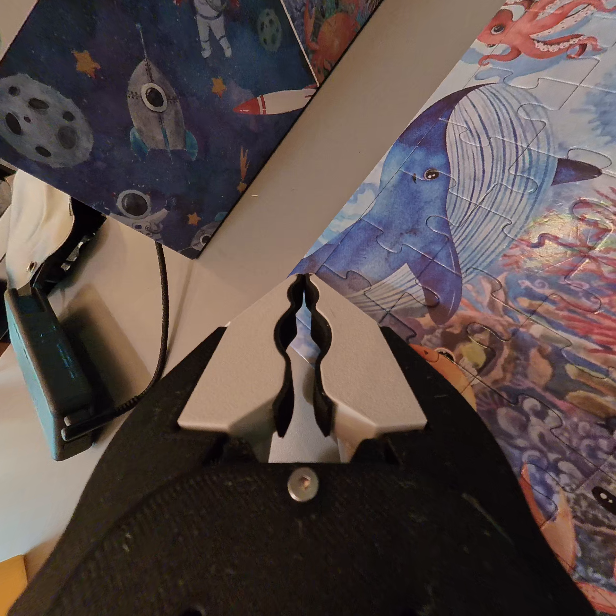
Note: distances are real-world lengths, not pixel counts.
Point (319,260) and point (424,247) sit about 5.7 cm from each other.
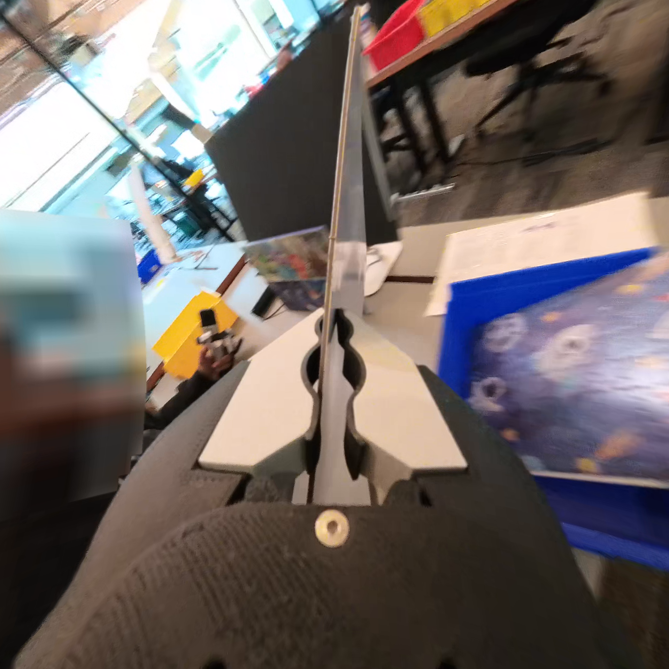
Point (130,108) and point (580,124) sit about 648.5 cm from each other.
